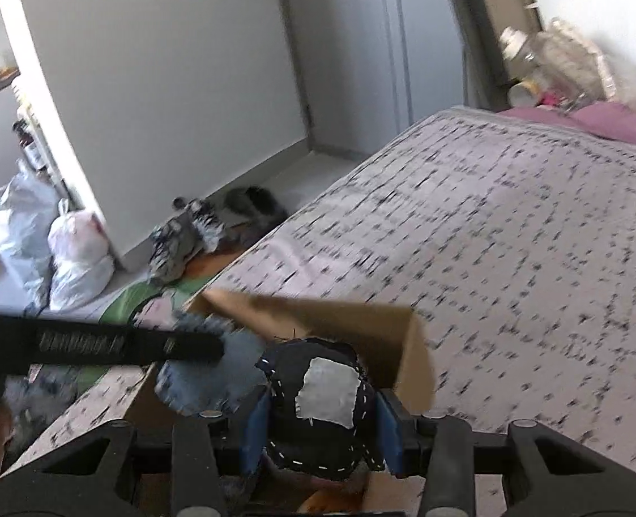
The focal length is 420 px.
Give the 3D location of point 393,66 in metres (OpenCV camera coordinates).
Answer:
(0.250, -0.653, 1.311)

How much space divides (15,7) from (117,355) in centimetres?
127.3

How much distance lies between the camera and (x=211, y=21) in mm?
1253

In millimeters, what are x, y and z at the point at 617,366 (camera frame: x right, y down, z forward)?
(232, 78, 258)

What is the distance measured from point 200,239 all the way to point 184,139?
0.354 metres

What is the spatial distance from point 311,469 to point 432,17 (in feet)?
4.331

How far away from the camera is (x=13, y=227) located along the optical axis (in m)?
1.142

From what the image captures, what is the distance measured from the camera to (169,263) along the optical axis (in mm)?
1205

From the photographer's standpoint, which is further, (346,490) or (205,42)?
(205,42)

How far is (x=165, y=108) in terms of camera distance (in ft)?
4.117

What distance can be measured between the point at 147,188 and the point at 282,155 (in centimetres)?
58.8

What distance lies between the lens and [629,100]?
60.7 centimetres

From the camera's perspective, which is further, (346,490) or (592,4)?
(592,4)

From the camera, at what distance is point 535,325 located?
315 mm

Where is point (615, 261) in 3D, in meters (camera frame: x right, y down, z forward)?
(0.300, -0.003, 0.351)

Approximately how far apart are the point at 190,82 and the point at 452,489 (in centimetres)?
145.3

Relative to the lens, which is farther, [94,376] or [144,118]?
[144,118]

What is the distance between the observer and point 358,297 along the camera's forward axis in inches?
15.22

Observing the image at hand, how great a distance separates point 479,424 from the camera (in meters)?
0.263

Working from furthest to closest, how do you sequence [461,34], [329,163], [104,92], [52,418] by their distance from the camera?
[329,163] > [104,92] > [52,418] > [461,34]

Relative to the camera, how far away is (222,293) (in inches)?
11.24

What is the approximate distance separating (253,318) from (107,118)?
112.1cm

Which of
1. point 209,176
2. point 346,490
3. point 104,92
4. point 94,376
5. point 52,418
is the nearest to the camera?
point 346,490
